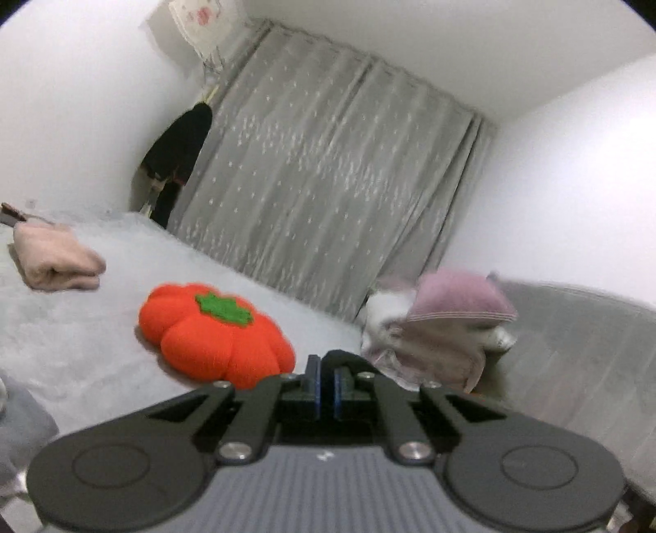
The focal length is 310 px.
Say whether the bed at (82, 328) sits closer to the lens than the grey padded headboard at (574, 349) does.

yes

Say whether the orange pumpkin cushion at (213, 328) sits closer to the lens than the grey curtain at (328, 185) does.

yes

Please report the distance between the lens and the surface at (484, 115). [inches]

About 90 inches from the camera.

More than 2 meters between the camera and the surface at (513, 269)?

no

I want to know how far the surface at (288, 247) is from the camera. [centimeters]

249 centimeters or so.

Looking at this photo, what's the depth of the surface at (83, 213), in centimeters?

It's roughly 110 centimeters from the lens.

